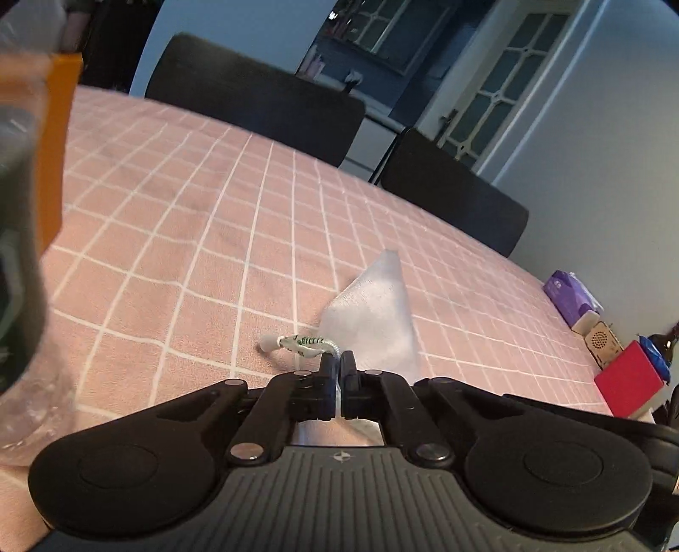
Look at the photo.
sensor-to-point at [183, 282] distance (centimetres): 19.1
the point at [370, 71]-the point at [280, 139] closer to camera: point at [280, 139]
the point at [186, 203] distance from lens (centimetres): 25.4
